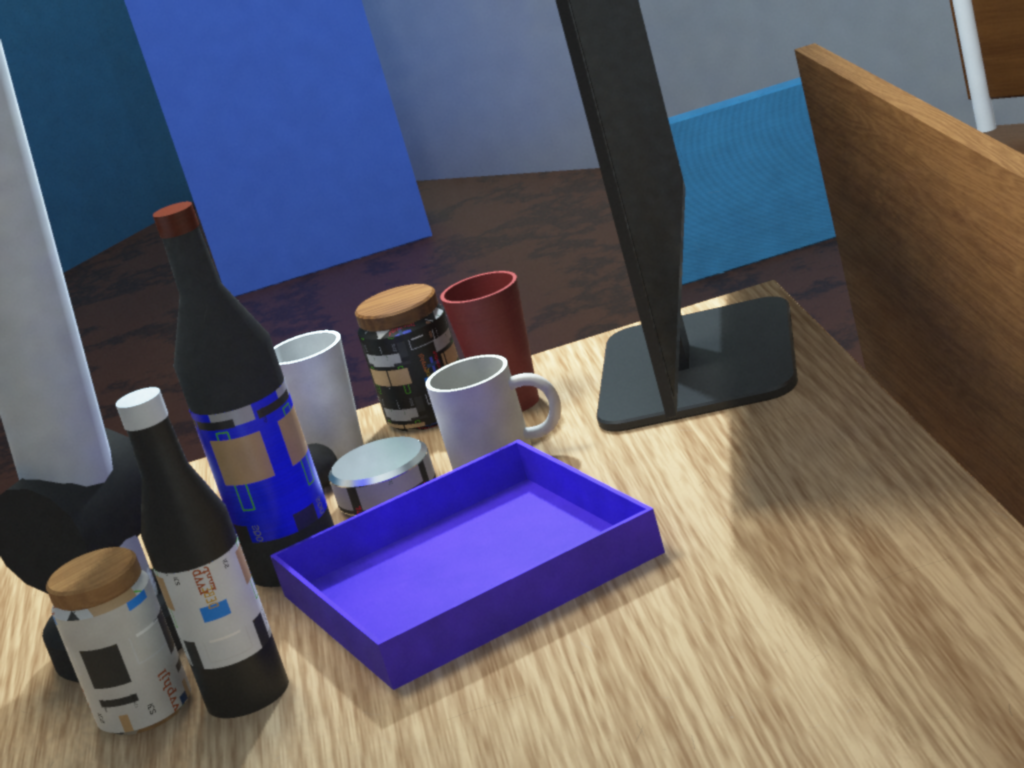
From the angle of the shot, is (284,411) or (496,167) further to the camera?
(496,167)

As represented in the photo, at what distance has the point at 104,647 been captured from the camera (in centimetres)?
131.0

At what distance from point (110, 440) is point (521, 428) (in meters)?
0.341

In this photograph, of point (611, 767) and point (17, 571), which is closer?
point (611, 767)

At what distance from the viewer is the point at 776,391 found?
1571 millimetres

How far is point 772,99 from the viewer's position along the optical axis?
12.821 ft

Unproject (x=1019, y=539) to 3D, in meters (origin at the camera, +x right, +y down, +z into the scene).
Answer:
(0.330, 0.101, 1.258)

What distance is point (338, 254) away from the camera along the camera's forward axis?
4.837 meters

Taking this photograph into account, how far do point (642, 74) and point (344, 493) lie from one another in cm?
46.4

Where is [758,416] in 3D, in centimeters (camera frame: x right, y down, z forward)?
(19.8, 2.6, 155.1)

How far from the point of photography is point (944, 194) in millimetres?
1459

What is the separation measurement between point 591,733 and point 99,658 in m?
0.355

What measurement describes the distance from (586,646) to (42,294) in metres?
0.447

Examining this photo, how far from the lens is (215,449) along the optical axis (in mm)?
1465

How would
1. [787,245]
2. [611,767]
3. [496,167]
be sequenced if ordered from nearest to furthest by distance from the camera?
[611,767], [787,245], [496,167]

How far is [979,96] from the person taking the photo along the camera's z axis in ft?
9.343

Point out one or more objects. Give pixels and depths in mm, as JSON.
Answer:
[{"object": "cup", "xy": [321, 390], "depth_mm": 1665}]

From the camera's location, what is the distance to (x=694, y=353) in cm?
168.7
